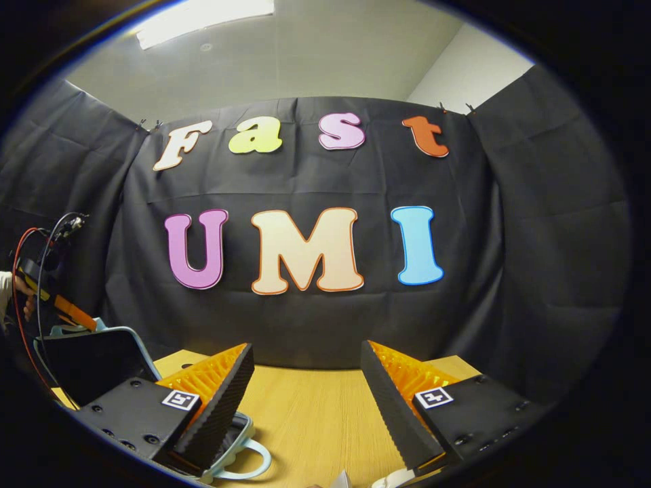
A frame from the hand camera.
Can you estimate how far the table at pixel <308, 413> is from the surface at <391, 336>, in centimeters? 41.4
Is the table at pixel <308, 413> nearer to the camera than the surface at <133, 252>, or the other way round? table at pixel <308, 413>
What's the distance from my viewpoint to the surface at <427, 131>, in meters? 0.826
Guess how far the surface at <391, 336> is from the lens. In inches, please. 26.7
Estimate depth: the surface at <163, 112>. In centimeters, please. 155.5
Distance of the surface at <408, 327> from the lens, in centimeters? 68.4
